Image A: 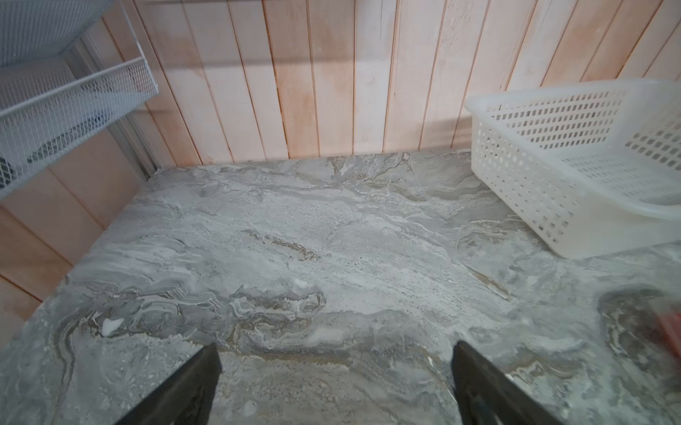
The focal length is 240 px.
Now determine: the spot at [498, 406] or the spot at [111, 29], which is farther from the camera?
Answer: spot at [111, 29]
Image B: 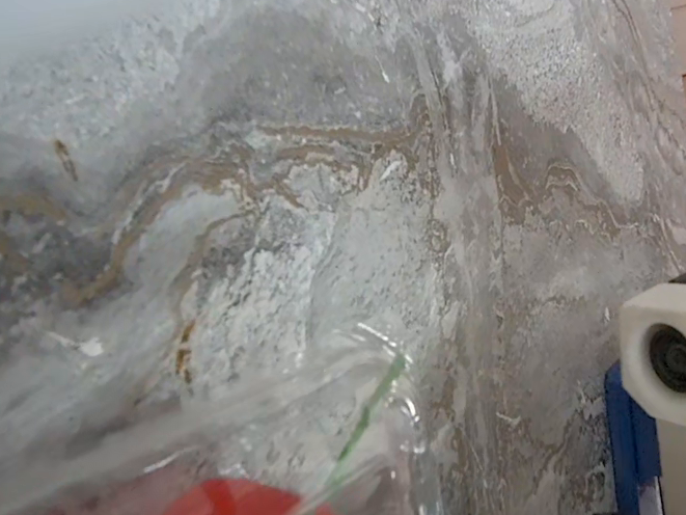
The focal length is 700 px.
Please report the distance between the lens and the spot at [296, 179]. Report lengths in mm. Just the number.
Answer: 172
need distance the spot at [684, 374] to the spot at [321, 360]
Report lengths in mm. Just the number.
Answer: 91
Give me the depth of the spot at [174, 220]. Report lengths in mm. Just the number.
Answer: 149
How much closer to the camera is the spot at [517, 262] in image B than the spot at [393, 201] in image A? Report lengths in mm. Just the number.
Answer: 117
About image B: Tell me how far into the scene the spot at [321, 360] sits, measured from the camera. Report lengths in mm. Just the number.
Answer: 175
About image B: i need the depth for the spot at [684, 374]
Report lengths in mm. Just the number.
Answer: 165
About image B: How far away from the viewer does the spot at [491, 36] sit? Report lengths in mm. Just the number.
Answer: 240
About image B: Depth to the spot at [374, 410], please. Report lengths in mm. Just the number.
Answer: 189
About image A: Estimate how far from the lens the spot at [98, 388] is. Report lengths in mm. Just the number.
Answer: 210
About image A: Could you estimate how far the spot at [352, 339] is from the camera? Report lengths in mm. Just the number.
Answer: 228
